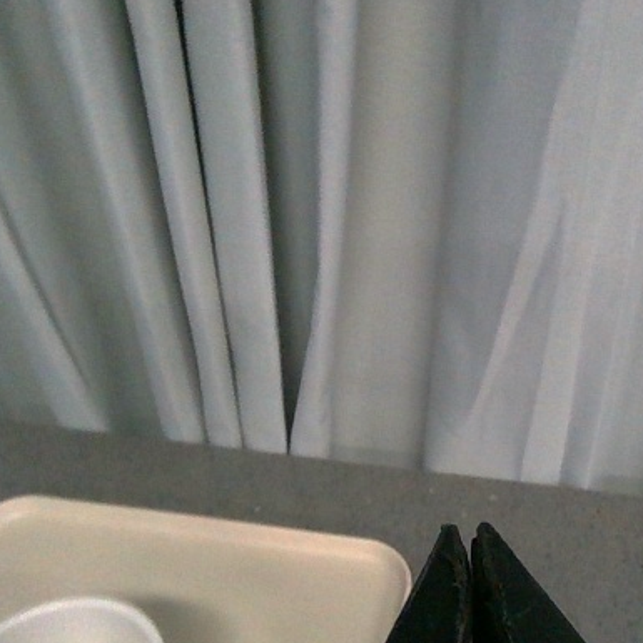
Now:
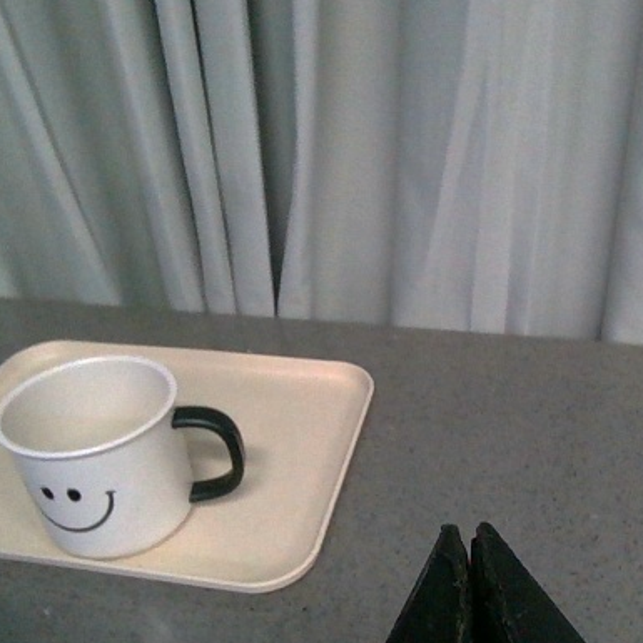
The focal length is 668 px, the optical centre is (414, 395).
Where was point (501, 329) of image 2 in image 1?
[556, 481]
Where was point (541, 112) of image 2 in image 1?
[624, 250]
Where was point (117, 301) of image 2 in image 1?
[102, 425]
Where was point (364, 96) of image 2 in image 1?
[403, 220]
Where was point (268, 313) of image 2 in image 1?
[278, 449]
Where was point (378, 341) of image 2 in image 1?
[411, 495]
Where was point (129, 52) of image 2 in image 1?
[116, 166]
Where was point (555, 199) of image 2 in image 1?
[629, 340]
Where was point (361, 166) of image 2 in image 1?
[395, 295]
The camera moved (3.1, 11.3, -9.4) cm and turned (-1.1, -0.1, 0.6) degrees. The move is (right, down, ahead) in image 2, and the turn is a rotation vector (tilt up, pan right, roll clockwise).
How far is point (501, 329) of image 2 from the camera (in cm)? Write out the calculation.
Same point in image 1: (556, 481)
Lens distortion: small
Corrected for the turn = (556, 481) rotated by (1.1, 0.1, -0.6) degrees = (558, 467)
Shift in y = 467 - 329 = 138 px
Pixels from centre = 467 - 395 = 72 px
Depth = (focal length * move down - pixels from centre * move ahead) / shift = (668 * 11.3 - 72 * (-9.4)) / 138 = (7548.4 - (-676.8)) / 138 = 8225.2 / 138 = 59.6 cm
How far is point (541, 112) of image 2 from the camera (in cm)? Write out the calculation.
Same point in image 1: (624, 250)
Lens distortion: small
Corrected for the turn = (624, 250) rotated by (1.1, 0.1, -0.6) degrees = (625, 234)
Shift in y = 234 - 112 = 122 px
Pixels from centre = 234 - 395 = -161 px
Depth = (focal length * move down - pixels from centre * move ahead) / shift = (668 * 11.3 - (-161) * (-9.4)) / 122 = (7548.4 - 1513.4) / 122 = 6035 / 122 = 49.5 cm
